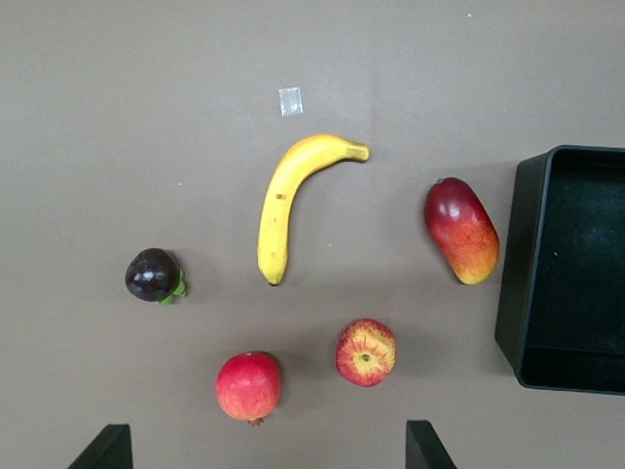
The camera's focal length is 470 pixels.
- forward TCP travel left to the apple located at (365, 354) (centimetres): 33.8
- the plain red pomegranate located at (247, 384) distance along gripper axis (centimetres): 35.2
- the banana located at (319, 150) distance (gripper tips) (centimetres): 38.6
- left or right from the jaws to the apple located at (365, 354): right
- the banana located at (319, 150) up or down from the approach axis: up
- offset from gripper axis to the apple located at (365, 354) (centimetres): 8.0 to the right; 7.4 down
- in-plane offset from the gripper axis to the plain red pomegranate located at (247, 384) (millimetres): 51 to the left; 113 down
